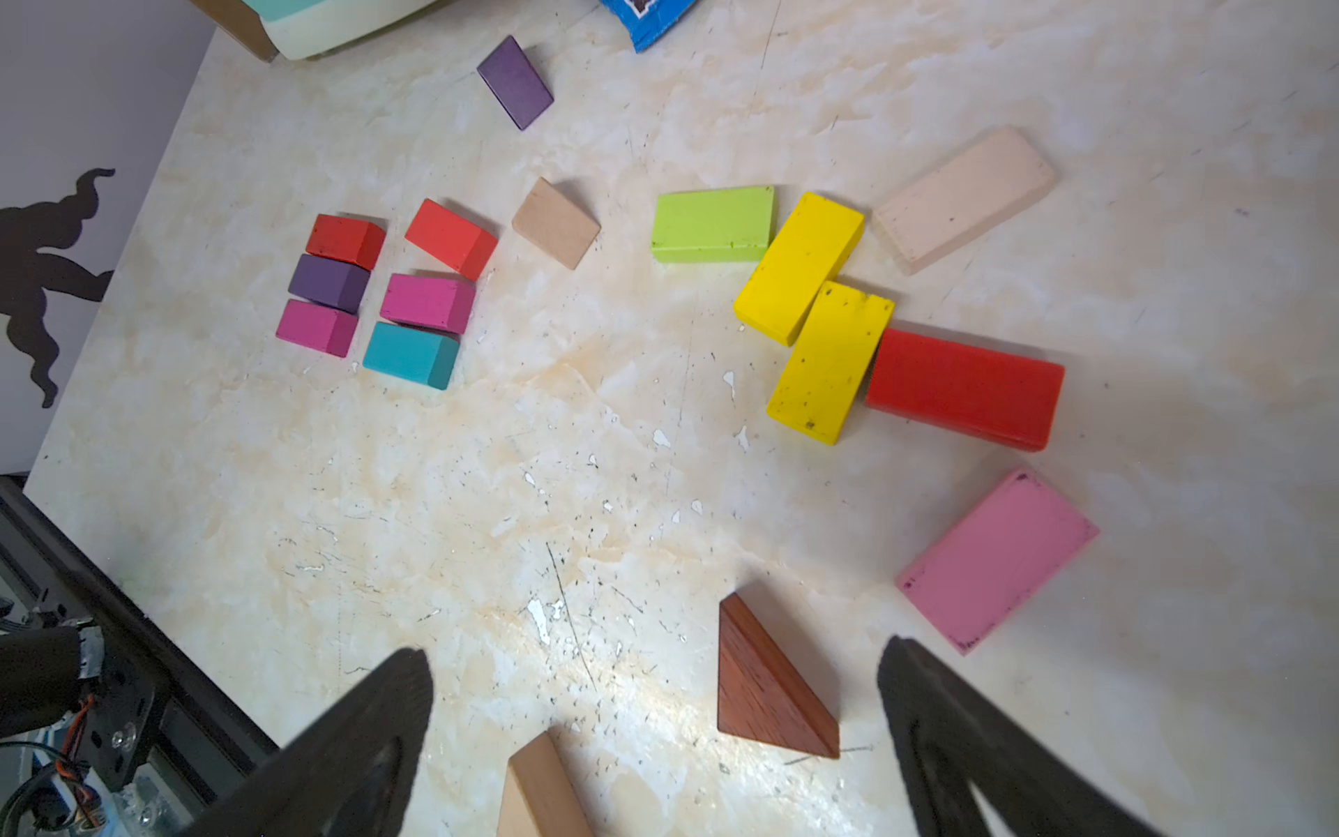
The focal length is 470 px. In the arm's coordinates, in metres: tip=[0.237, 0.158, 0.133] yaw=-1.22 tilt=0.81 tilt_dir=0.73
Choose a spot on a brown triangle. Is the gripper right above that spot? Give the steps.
Brown triangle: pixel (769, 707)
Going straight down, the gripper lands at: (751, 607)
Offset right in the image ≈ 0.008 m
Offset up in the image ≈ -0.028 m
Image right, in the arm's axes = (cos(yaw), sin(yaw)) = (cos(-1.22), sin(-1.22)) = (0.344, -0.939)
Image up, in the arm's axes = (-sin(yaw), cos(yaw)) = (0.939, 0.344)
Move = offset right × image right + offset up × image up = 0.008 × (0.344, -0.939) + (-0.028) × (0.939, 0.344) = (-0.024, -0.017) m
New position = tip + move = (0.237, 0.158) + (-0.024, -0.017) = (0.213, 0.141) m
Length of the move = √((-0.024)² + (-0.017)²) = 0.029 m
Lined up (within 0.02 m)? 0.029 ≥ 0.02, so no
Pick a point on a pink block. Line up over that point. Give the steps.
Pink block: pixel (1020, 536)
Going straight down, the gripper lands at: (751, 607)
Offset right in the image ≈ 0.095 m
Offset up in the image ≈ 0.027 m
Image right, in the arm's axes = (cos(yaw), sin(yaw)) = (cos(-1.22), sin(-1.22)) = (0.344, -0.939)
Image up, in the arm's axes = (-sin(yaw), cos(yaw)) = (0.939, 0.344)
Move = offset right × image right + offset up × image up = 0.095 × (0.344, -0.939) + 0.027 × (0.939, 0.344) = (0.058, -0.080) m
New position = tip + move = (0.237, 0.158) + (0.058, -0.080) = (0.295, 0.078) m
Length of the move = √(0.058² + (-0.080)²) = 0.099 m
Lined up before moving (within 0.02 m)? 0.099 ≥ 0.02, so no
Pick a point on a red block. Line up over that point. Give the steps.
Red block: pixel (983, 393)
Going straight down, the gripper lands at: (751, 607)
Offset right in the image ≈ 0.091 m
Offset up in the image ≈ 0.075 m
Image right, in the arm's axes = (cos(yaw), sin(yaw)) = (cos(-1.22), sin(-1.22)) = (0.344, -0.939)
Image up, in the arm's axes = (-sin(yaw), cos(yaw)) = (0.939, 0.344)
Move = offset right × image right + offset up × image up = 0.091 × (0.344, -0.939) + 0.075 × (0.939, 0.344) = (0.102, -0.060) m
New position = tip + move = (0.237, 0.158) + (0.102, -0.060) = (0.339, 0.098) m
Length of the move = √(0.102² + (-0.060)²) = 0.118 m
Lined up before moving (within 0.02 m)? 0.118 ≥ 0.02, so no
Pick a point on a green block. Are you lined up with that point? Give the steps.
Green block: pixel (708, 224)
Going straight down, the gripper lands at: (751, 607)
Offset right in the image ≈ -0.011 m
Offset up in the image ≈ 0.165 m
Image right, in the arm's axes = (cos(yaw), sin(yaw)) = (cos(-1.22), sin(-1.22)) = (0.344, -0.939)
Image up, in the arm's axes = (-sin(yaw), cos(yaw)) = (0.939, 0.344)
Move = offset right × image right + offset up × image up = -0.011 × (0.344, -0.939) + 0.165 × (0.939, 0.344) = (0.151, 0.067) m
New position = tip + move = (0.237, 0.158) + (0.151, 0.067) = (0.388, 0.225) m
Length of the move = √(0.151² + 0.067²) = 0.165 m
Lined up (within 0.02 m)? 0.165 ≥ 0.02, so no
